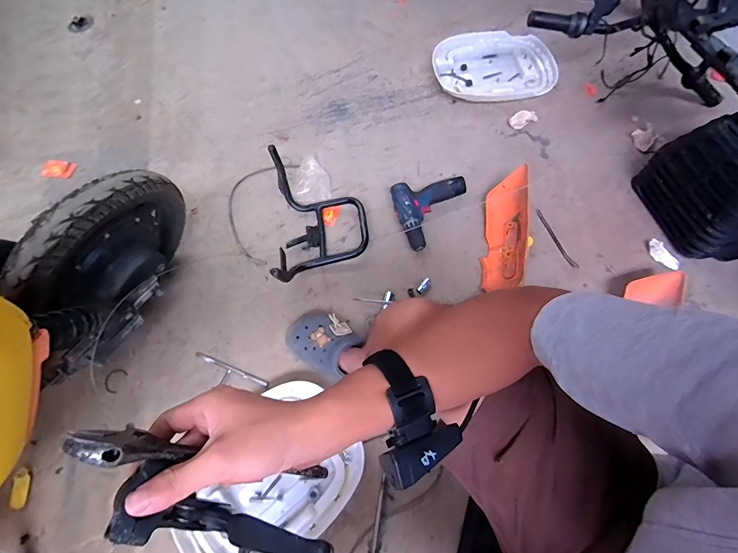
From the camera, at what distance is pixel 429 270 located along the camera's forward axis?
35.44 inches

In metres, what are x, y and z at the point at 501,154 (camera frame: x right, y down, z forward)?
(0.367, -0.337, 1.042)

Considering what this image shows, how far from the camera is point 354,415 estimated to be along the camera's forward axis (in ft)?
0.94

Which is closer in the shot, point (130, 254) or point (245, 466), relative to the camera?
point (245, 466)

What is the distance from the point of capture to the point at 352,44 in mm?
1207

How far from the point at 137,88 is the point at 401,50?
83.9 centimetres

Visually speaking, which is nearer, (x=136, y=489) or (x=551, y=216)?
(x=136, y=489)

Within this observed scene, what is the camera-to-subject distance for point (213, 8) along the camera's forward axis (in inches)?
52.78

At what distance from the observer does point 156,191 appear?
67.5cm

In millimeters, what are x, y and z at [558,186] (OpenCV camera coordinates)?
(498, -236, 990)

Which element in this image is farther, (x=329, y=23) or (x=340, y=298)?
(x=329, y=23)

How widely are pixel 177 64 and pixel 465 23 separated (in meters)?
1.03

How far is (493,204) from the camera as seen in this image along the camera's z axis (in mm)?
925

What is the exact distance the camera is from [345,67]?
117.3 cm

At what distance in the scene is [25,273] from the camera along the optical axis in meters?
0.54

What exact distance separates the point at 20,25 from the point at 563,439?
6.438ft

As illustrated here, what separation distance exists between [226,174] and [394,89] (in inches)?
22.43

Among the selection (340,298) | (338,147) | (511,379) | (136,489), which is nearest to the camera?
(136,489)

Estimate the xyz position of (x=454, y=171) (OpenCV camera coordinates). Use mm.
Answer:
(231, -284, 1017)

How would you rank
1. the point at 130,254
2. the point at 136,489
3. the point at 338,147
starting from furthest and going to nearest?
the point at 338,147
the point at 130,254
the point at 136,489

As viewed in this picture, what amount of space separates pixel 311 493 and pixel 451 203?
2.377 feet

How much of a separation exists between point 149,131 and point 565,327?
1228 millimetres

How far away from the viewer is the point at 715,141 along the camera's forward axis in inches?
31.07
